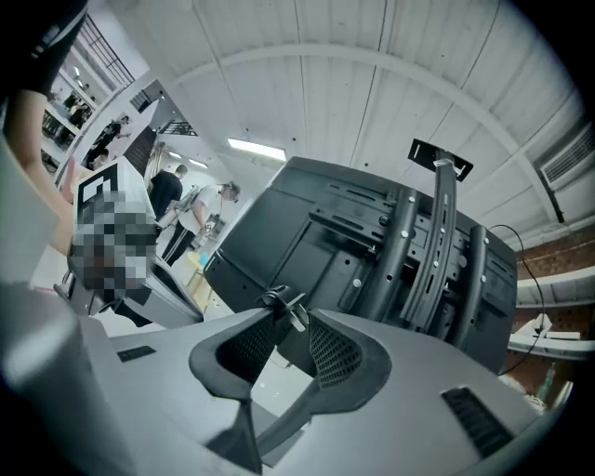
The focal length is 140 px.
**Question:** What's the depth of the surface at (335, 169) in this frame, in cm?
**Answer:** 55.4 centimeters

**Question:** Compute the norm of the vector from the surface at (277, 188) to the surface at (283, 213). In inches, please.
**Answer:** 5.5 inches

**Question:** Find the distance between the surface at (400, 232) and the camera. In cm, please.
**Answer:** 24.5 centimeters

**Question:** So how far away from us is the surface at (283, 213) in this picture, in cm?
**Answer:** 50.8 centimeters

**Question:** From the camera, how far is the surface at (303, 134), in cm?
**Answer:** 184.8 centimeters

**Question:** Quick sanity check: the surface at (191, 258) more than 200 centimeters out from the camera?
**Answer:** no

